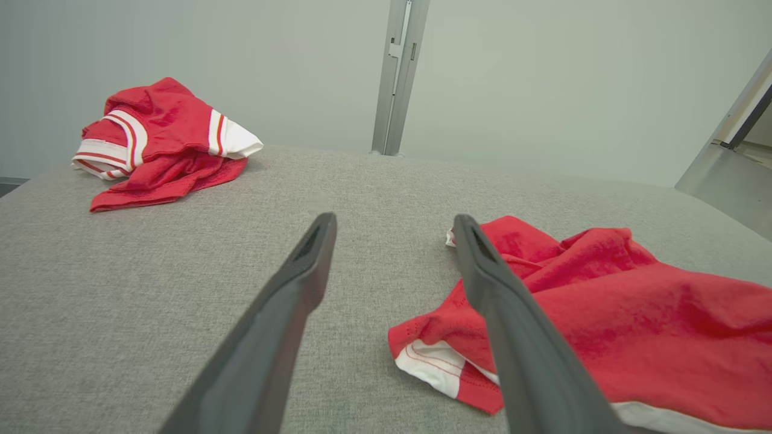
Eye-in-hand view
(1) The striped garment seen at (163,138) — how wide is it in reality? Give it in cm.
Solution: Looks like 15.3 cm.
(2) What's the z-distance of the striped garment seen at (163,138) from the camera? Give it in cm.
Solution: 29.4 cm, roughly.
